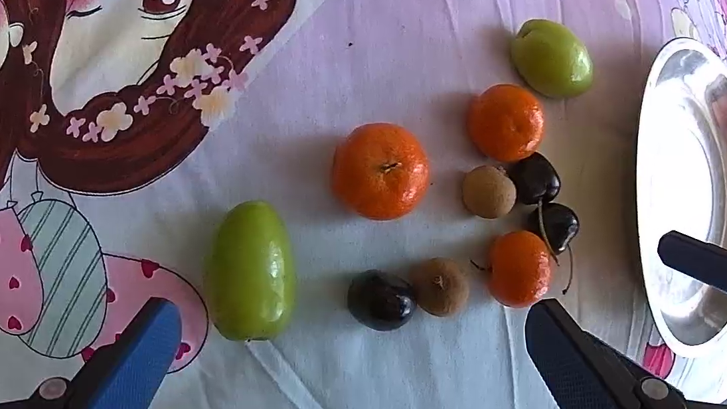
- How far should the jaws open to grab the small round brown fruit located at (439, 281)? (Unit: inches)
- 0.9 inches.
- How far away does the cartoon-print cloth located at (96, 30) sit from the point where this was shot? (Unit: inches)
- 6.2 inches.
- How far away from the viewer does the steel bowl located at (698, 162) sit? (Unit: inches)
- 9.8 inches.
